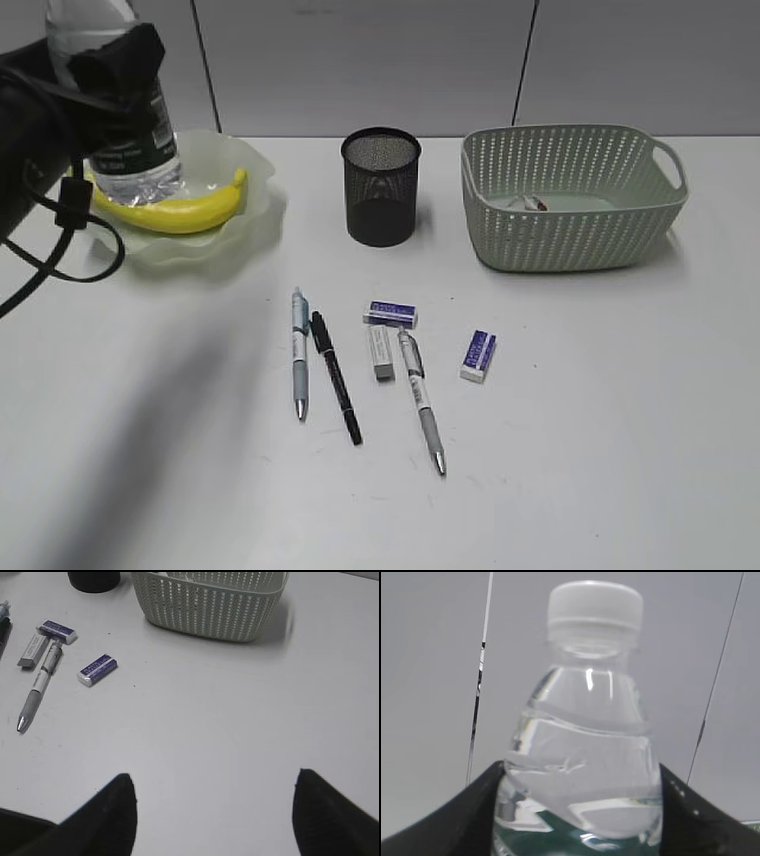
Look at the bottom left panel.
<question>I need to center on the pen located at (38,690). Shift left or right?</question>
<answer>Left</answer>
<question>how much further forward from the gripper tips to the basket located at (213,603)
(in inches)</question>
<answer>14 in</answer>
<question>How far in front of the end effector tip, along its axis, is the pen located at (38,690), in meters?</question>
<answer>0.29 m</answer>
